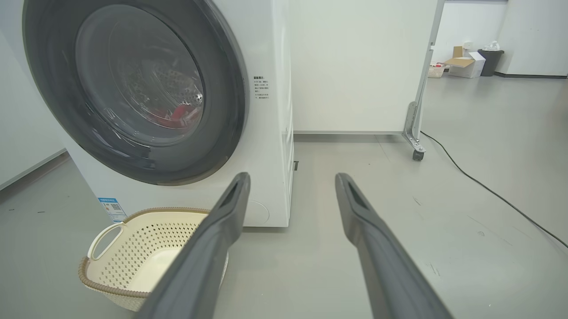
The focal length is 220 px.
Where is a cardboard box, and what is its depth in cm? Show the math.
Position in the image: (466, 65)
Endpoints: (450, 59), (482, 69)
Size in the image = sqrt((482 - 450)^2 + (69 - 59)^2) = 34 px
Real size: about 33.7 cm
Depth = focal length * real size / size in the image = 220 * 33.7 / 34 = 218.1 cm
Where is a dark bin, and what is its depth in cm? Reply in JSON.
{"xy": [491, 56], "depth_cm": 221.5}
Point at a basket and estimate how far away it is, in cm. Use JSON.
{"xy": [121, 274], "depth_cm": 49.5}
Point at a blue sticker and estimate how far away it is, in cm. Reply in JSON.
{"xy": [109, 203], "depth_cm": 61.9}
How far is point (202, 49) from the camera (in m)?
0.374
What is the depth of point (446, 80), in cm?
220.0
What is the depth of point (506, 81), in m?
2.095
